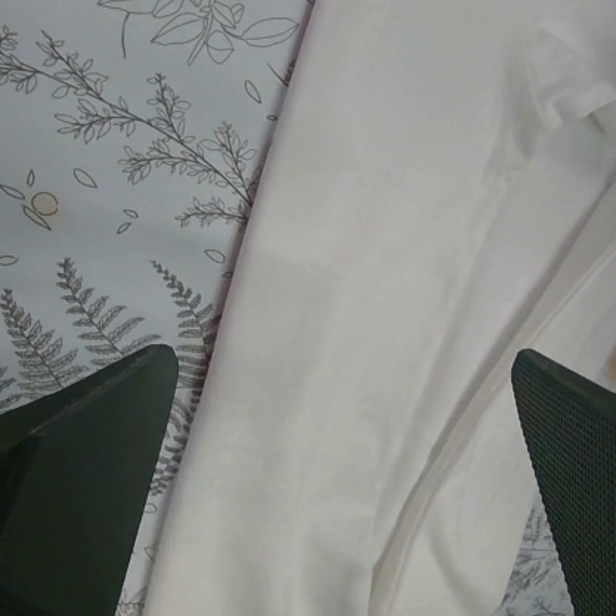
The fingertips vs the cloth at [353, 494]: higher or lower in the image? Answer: In the image, the fingertips appear higher than the cloth at [353, 494].
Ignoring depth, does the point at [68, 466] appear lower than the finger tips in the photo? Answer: Yes.
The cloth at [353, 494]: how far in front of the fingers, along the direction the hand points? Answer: 27 mm in the pointing direction.
